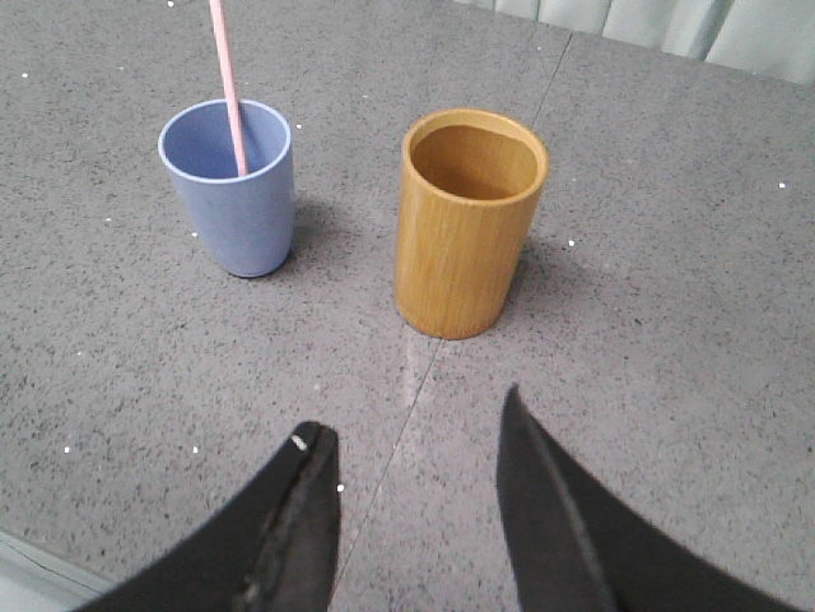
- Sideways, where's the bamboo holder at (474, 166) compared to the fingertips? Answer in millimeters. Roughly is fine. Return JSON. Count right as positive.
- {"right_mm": 39}
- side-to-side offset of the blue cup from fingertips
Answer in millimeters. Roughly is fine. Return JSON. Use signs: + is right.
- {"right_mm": -104}
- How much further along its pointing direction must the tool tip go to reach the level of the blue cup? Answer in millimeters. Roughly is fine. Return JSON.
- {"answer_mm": 278}
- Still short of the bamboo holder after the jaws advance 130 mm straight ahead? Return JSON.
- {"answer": true}
